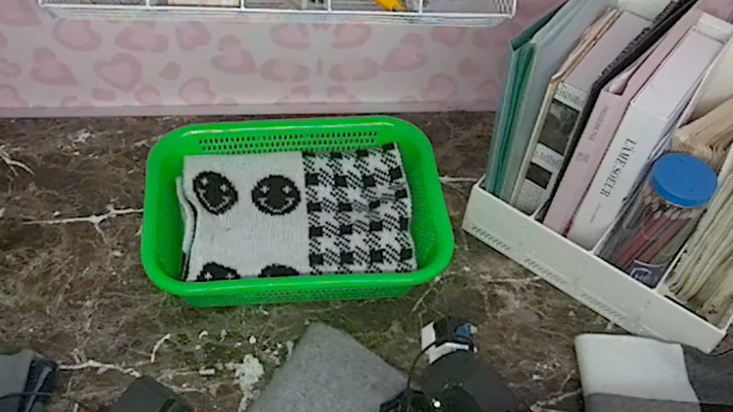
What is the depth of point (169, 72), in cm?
122.0
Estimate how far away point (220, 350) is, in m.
0.977
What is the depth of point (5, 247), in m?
1.082
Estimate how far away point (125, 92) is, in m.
1.253
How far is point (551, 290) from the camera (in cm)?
102.8
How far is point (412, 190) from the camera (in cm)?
104.0
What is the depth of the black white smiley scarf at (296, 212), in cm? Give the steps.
Edges: (181, 219), (411, 206)
Real size: about 29.2 cm
Size in the image = sqrt((411 - 181)^2 + (219 - 206)^2) = 230 px
Focal length: about 800 px
Depth = focal length * real size / size in the image = 800 * 29.2 / 230 = 101.6 cm
